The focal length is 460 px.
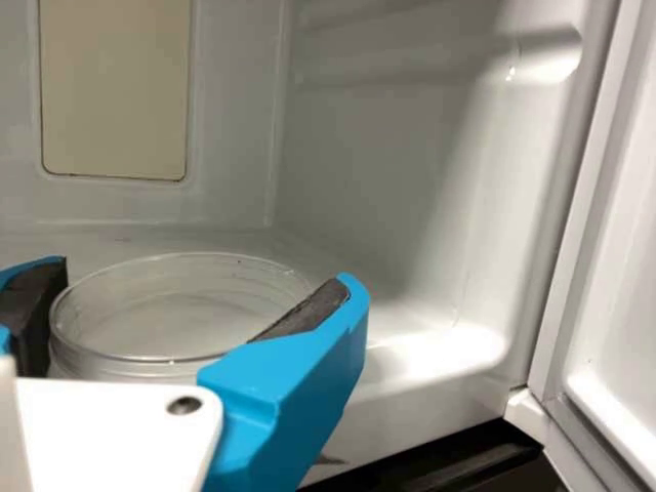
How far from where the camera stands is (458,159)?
0.24 meters

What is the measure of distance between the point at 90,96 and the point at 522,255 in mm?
288

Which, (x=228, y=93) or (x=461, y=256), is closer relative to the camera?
(x=461, y=256)

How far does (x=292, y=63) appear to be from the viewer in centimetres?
36.5

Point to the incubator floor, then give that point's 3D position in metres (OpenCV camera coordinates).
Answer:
[431, 354], at (0.046, 0.049, 0.207)

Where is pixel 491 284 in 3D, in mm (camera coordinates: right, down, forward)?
(79, 19, 222)

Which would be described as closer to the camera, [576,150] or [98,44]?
[576,150]

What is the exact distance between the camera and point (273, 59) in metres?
0.36

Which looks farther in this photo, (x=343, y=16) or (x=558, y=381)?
(x=343, y=16)

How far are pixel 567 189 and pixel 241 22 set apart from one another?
26.3cm

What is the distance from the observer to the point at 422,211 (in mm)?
260

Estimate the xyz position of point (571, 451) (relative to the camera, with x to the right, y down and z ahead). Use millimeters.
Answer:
(102, 86, 194)

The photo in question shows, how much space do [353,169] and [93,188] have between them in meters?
0.19

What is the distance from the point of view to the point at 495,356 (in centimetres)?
20.9

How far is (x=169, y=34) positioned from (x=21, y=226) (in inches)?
6.55

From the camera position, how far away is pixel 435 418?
0.20 meters

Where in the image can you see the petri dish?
(179, 319)

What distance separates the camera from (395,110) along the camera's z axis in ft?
0.91

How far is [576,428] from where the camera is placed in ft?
0.62
